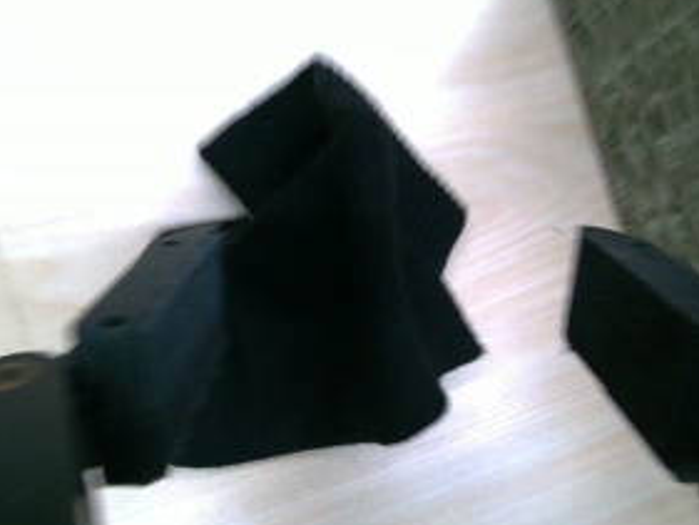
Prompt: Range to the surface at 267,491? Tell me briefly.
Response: Its depth is about 187 millimetres.

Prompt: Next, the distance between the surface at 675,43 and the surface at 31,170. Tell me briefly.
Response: Somewhere around 213 millimetres.

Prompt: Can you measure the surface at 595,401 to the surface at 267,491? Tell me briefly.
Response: approx 128 millimetres

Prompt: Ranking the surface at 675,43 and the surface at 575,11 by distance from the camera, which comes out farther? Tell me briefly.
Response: Farther: the surface at 575,11

